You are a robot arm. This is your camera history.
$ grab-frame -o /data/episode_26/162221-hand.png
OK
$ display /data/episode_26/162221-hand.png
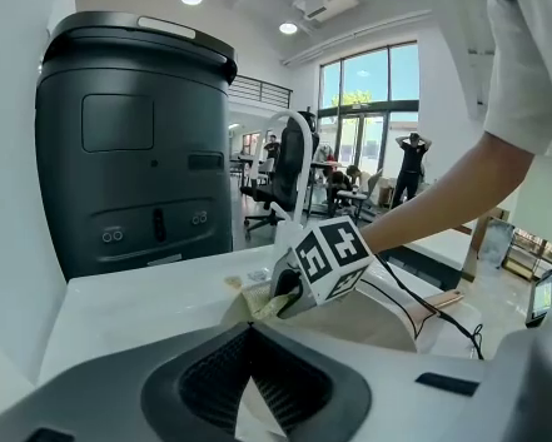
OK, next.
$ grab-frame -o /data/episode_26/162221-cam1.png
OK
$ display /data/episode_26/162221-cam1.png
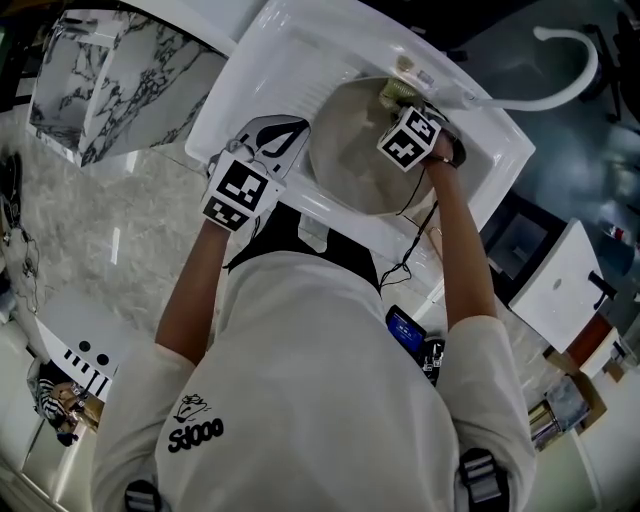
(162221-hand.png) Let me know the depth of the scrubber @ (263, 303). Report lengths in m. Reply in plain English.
0.314 m.
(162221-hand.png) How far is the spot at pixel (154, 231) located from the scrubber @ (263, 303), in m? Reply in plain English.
Best guess: 0.311 m.
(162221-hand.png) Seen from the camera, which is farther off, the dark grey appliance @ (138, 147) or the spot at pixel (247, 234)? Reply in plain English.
The spot at pixel (247, 234) is deeper.
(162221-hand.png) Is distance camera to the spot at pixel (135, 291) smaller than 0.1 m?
nope
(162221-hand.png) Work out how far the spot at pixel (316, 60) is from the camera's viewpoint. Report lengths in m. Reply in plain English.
The spot at pixel (316, 60) sits about 4.689 m away.
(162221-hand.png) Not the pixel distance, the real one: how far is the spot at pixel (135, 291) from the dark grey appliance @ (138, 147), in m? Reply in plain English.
approx 0.295 m
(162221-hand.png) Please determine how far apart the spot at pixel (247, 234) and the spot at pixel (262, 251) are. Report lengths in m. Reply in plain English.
It's about 1.366 m.
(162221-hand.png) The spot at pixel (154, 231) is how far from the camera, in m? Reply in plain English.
Somewhere near 0.399 m.
